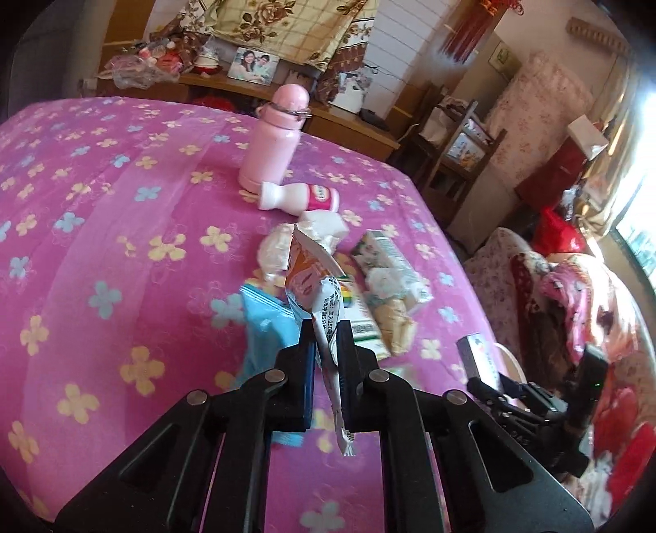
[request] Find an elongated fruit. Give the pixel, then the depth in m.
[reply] I can't tell, because I don't see any elongated fruit.
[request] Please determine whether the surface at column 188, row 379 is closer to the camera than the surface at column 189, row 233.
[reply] Yep.
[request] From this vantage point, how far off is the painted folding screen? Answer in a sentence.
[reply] This image doesn't seem to have a painted folding screen in it.
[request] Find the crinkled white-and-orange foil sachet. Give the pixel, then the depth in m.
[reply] column 316, row 283, 0.115 metres
